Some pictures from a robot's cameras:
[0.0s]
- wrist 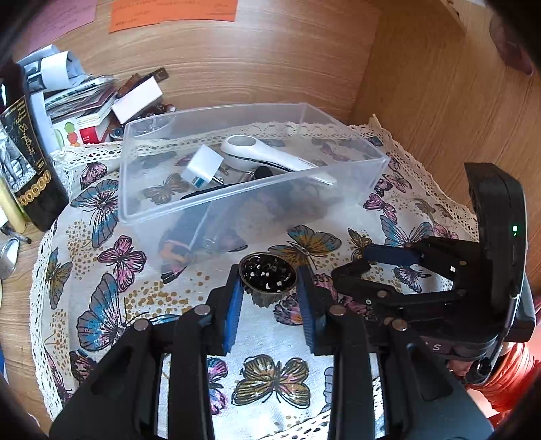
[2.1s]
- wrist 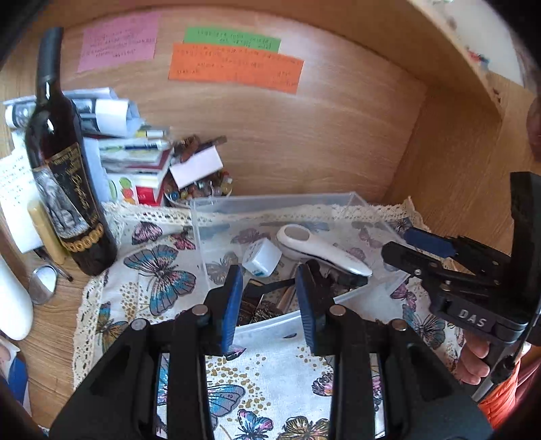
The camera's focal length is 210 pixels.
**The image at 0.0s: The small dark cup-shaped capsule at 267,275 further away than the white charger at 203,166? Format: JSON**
{"answer": false}

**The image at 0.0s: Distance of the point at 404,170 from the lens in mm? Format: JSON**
{"answer_mm": 347}

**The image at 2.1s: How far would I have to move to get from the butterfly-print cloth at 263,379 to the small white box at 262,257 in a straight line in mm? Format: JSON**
{"answer_mm": 129}

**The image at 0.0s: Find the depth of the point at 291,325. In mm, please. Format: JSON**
{"answer_mm": 140}

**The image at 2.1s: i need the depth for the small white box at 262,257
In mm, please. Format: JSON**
{"answer_mm": 223}

